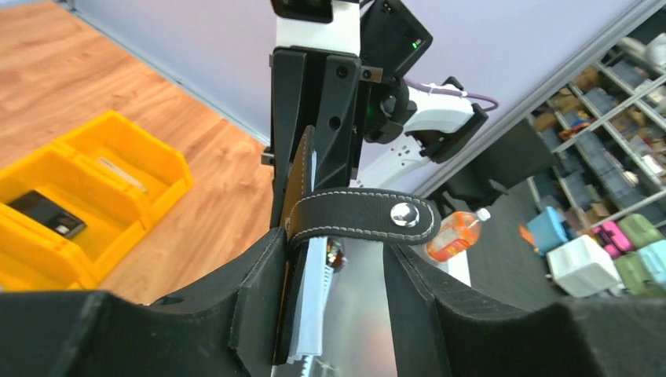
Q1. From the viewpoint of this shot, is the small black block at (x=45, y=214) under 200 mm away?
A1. no

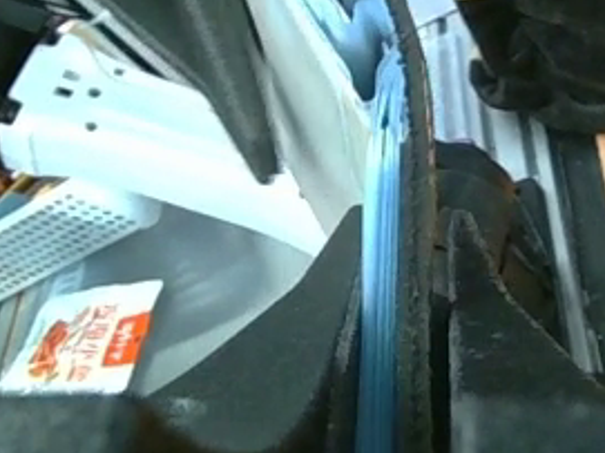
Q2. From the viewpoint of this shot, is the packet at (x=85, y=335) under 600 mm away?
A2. no

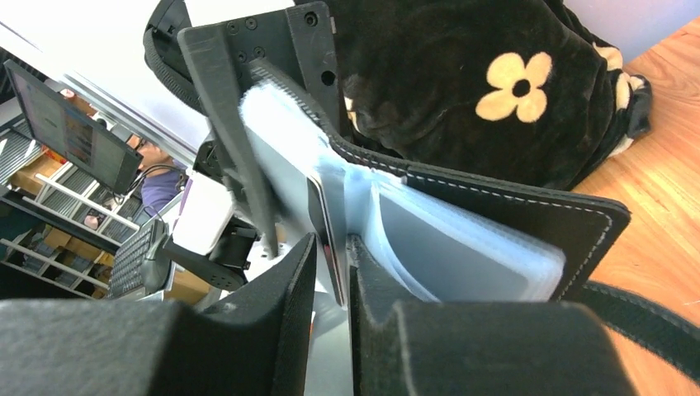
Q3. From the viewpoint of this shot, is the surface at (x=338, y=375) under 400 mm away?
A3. no

